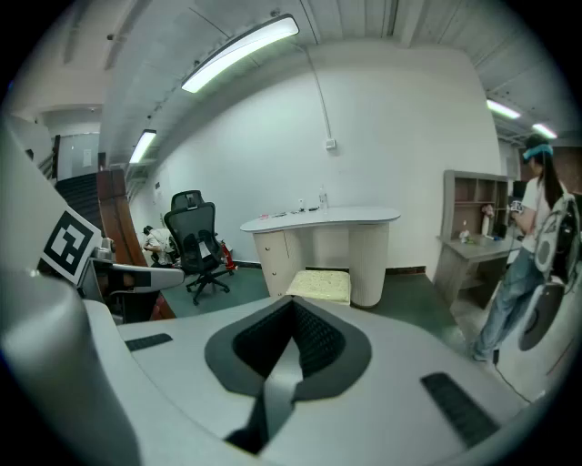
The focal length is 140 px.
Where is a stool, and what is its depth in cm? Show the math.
Pixel: (321, 284)
Edge pixels: (292, 279), (349, 289)
Span in the image = sqrt((349 - 292)^2 + (289 - 279)^2) = 58 px
Actual span: about 33.3 cm
Depth = focal length * actual span / span in the image = 140 * 33.3 / 58 = 80.4 cm
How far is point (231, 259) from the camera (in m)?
1.827
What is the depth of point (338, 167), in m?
1.104
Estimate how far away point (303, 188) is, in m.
1.259
